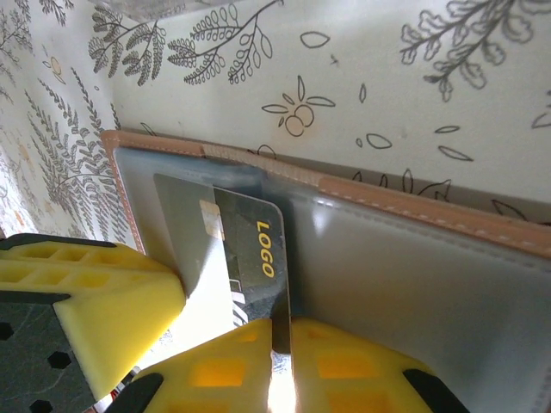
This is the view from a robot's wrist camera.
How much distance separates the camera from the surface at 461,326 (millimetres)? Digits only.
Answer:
63
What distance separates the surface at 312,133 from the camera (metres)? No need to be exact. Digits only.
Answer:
0.08
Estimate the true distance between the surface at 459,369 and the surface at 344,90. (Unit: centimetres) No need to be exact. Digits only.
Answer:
6
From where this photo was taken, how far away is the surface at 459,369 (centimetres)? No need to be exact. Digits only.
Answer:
7
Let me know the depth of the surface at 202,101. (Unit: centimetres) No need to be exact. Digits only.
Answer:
9
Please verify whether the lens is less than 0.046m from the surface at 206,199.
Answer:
no
